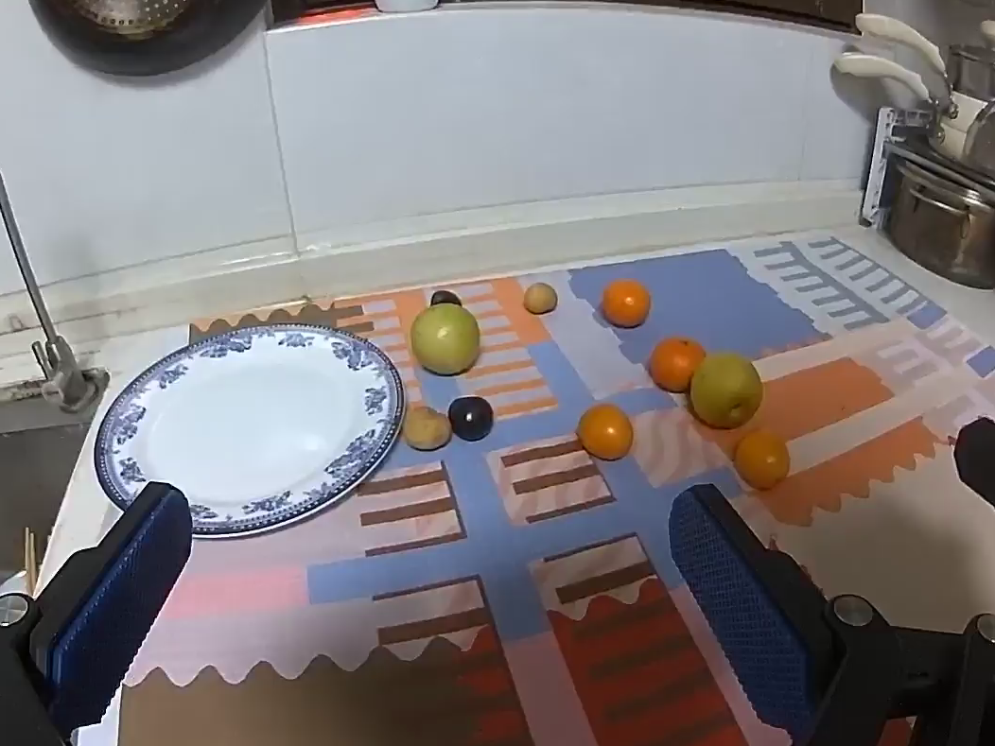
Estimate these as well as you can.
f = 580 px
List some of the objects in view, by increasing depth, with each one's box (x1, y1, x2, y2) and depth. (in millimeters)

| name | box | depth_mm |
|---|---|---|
| orange fruit | [733, 429, 790, 491] | 284 |
| orange fruit | [577, 404, 634, 460] | 321 |
| green pear | [690, 353, 763, 429] | 321 |
| orange fruit | [647, 338, 706, 392] | 366 |
| blue and white plate | [95, 325, 405, 537] | 375 |
| green pear | [410, 304, 480, 375] | 396 |
| orange fruit | [601, 280, 651, 327] | 438 |

